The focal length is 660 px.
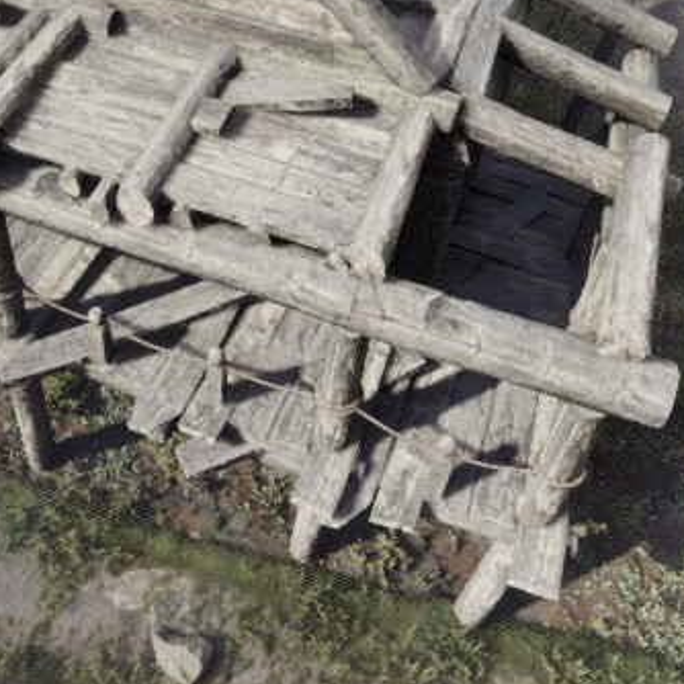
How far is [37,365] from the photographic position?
763cm

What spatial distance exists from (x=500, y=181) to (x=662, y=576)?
6.75 meters

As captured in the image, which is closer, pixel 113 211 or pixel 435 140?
pixel 113 211

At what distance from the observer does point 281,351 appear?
852 cm

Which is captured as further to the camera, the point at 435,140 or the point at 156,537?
the point at 156,537

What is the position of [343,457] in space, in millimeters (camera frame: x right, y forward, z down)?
(-27, 7600, 1337)

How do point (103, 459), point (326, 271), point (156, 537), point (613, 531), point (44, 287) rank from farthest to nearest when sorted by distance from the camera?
point (613, 531) > point (103, 459) > point (156, 537) > point (44, 287) > point (326, 271)

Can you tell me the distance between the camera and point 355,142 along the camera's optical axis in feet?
22.4

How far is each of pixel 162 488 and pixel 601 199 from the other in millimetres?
7754

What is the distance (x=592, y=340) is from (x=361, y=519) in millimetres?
4999

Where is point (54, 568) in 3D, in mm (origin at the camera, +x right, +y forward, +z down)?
(-4005, 8722, 3127)

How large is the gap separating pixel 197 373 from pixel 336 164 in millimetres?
3101

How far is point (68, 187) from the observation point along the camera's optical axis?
6.38 m

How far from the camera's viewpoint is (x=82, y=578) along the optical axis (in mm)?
8759

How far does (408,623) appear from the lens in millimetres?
9134

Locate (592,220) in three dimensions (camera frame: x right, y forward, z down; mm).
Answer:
(3591, 9920, -1775)

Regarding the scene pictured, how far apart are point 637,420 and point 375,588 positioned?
4.82 meters

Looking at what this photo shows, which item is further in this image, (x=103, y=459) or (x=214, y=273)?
(x=103, y=459)

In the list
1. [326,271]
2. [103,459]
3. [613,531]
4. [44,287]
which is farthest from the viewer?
[613,531]

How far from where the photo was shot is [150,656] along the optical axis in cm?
830

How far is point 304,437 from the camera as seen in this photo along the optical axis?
774 centimetres

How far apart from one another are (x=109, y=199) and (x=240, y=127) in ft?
5.14

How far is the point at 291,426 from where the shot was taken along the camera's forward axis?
7803mm
